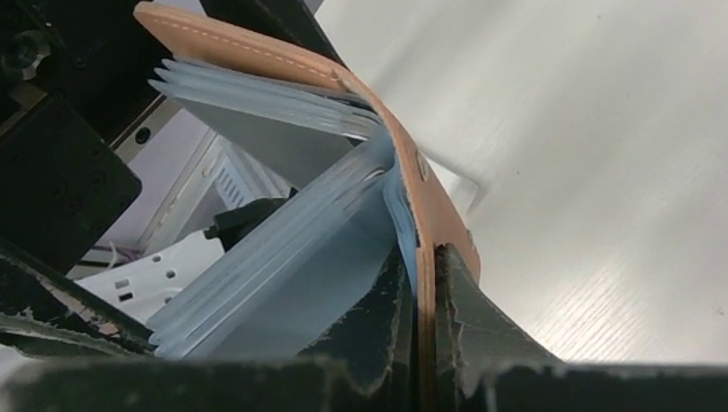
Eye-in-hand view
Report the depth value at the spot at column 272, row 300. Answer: Depth: 4.8 in.
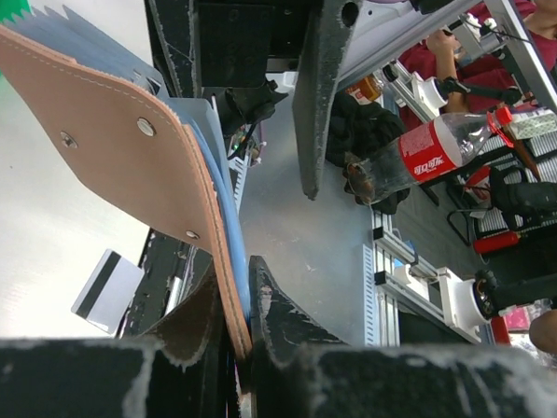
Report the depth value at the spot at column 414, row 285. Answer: Depth: 38.8 in.
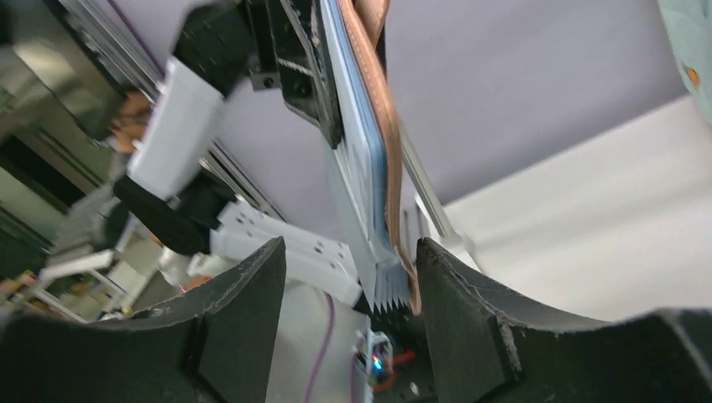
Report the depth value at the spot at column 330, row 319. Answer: Depth: 26.3 in.
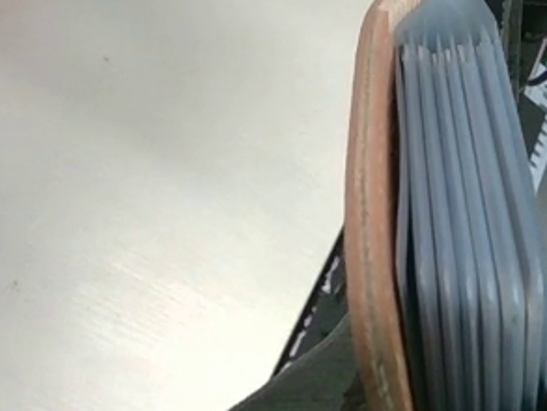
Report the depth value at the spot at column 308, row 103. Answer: Depth: 21.2 in.
